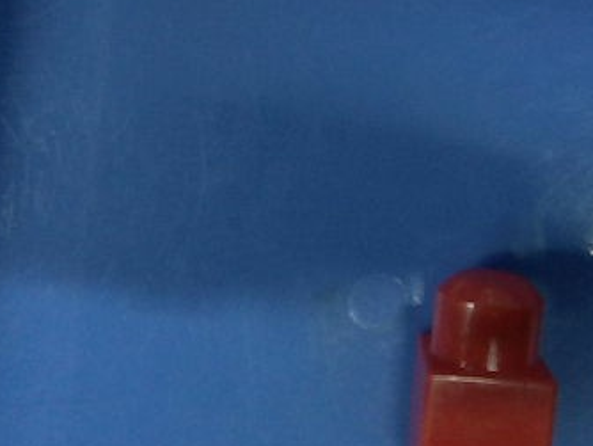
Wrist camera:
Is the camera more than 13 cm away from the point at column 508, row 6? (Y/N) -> Y
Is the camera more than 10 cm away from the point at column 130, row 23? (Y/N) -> Y
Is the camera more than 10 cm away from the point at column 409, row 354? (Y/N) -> Y
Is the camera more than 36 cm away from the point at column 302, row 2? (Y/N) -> N
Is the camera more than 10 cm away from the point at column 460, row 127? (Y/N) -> Y
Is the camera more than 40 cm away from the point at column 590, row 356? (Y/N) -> N
